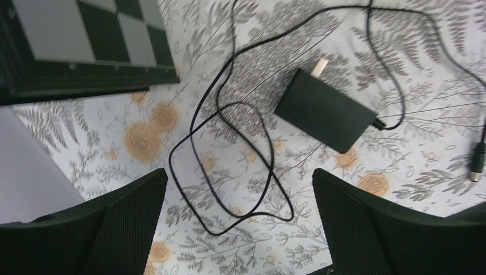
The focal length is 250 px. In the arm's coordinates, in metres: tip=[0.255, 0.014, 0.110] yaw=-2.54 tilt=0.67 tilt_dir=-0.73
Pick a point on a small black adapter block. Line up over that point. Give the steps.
Small black adapter block: at (324, 109)
Spot straight below the gripper: (260, 136)
Error right in the image ≈ 0.055 m
Error up in the image ≈ 0.031 m
Image right, in the arm's axes = (cos(yaw), sin(yaw)) = (cos(-2.54), sin(-2.54)) = (-0.824, -0.566)
Image up, in the arm's axes = (-sin(yaw), cos(yaw)) = (0.566, -0.824)
Move = error right × image right + error up × image up = 0.055 × (-0.824, -0.566) + 0.031 × (0.566, -0.824) = (-0.028, -0.057) m
Target = tip + move = (0.255, 0.014) + (-0.028, -0.057) = (0.227, -0.043) m
Distance to move = √((-0.028)² + (-0.057)²) = 0.064 m
Lined up before moving (within 0.02 m)? 0.064 ≥ 0.02, so no
